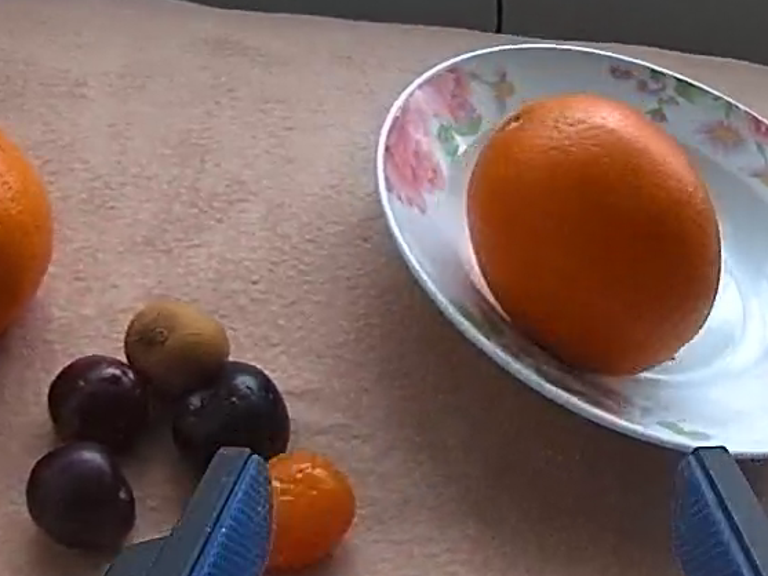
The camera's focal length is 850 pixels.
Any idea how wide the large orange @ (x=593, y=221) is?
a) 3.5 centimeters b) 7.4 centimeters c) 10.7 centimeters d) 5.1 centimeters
b
